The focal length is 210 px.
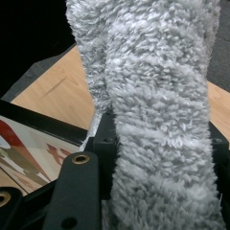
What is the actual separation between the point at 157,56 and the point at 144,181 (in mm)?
42

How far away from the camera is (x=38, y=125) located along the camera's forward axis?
15.7 cm

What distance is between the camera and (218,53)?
1222mm

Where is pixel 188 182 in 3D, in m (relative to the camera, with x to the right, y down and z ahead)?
(0.023, 0.021, 0.064)

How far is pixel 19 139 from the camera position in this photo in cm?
19.2

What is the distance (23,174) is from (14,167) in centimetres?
1.6

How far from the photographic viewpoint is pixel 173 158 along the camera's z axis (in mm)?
66

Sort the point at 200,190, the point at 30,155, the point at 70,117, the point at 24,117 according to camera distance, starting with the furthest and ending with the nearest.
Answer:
the point at 70,117
the point at 30,155
the point at 24,117
the point at 200,190

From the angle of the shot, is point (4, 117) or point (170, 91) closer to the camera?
point (170, 91)

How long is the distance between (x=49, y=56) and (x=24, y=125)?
141.7 centimetres

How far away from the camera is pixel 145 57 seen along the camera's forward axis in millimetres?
70

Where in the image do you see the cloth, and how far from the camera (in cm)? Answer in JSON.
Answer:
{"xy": [157, 119], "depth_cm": 6.9}

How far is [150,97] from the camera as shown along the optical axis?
0.227 ft

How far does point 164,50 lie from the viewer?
0.222 ft

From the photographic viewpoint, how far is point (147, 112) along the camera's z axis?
0.070m

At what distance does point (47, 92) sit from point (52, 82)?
0.032m

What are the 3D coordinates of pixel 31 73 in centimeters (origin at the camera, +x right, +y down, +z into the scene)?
(-57.8, -29.0, 150.6)

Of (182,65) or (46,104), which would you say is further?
(46,104)
